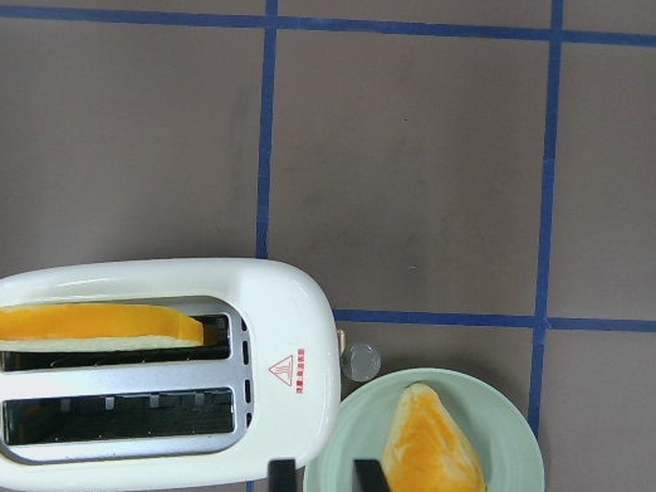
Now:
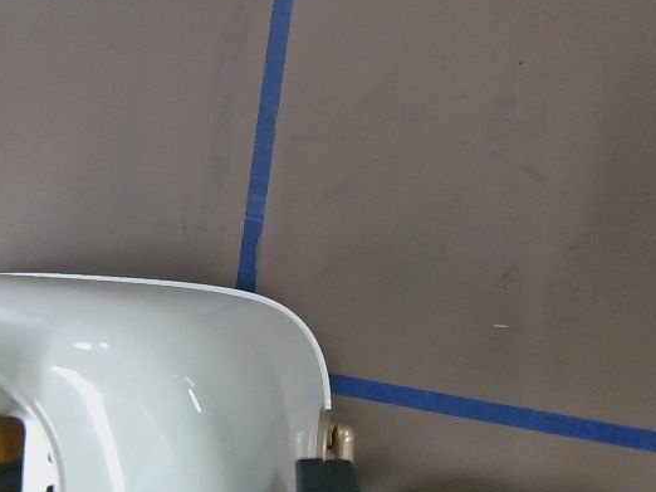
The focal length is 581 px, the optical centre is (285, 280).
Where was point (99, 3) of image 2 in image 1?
[148, 92]
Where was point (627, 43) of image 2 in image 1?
[460, 106]
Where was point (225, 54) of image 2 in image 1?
[234, 122]
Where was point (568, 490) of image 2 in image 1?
[457, 354]
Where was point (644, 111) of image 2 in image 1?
[472, 142]
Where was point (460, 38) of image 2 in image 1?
[372, 107]
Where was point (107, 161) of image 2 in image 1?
[162, 193]
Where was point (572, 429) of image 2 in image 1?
[455, 320]
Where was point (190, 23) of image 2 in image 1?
[210, 103]
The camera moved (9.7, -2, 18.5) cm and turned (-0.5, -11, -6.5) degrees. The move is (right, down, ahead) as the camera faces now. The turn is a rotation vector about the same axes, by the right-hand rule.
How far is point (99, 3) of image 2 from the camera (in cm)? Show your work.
Same point in image 1: (148, 92)
Lens distortion: small
Without the rotation = (148, 92) rotated by (0.5, 11, 6.5) degrees = (283, 83)
Shift in x = 283 − 99 = 184 px
Pixels from centre = 283 − 285 = -2 px
Depth = (focal length × move right − pixels from centre × move ahead) ÷ shift = (581 × 9.7 − (-2) × 18.5) ÷ 184 = (5635.7 − (-37)) ÷ 184 = 5672.7 ÷ 184 = 30.8 cm
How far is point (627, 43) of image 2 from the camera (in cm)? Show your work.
Same point in image 1: (460, 106)
Lens distortion: small
Without the rotation = (460, 106) rotated by (0.5, 11, 6.5) degrees = (613, 115)
Shift in y = 115 − 43 = 72 px
Pixels from centre = 115 − 280 = -165 px
Depth = (focal length × move down − pixels from centre × move ahead) ÷ shift = (581 × (-2) − (-165) × 18.5) ÷ 72 = (-1162 − (-3052.5)) ÷ 72 = 1890.5 ÷ 72 = 26.3 cm
